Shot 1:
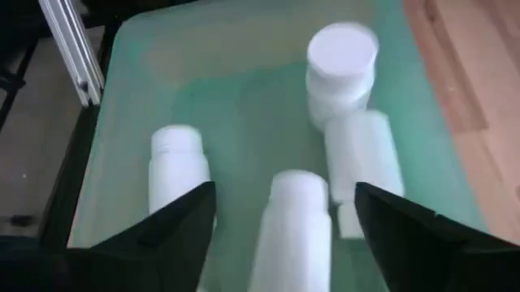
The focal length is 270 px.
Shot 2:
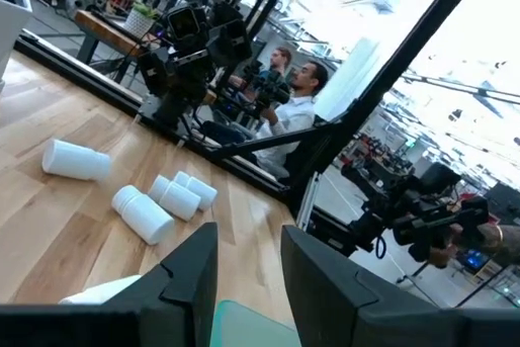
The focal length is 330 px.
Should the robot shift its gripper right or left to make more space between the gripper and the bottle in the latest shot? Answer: Right
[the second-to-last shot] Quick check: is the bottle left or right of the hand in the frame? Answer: Left
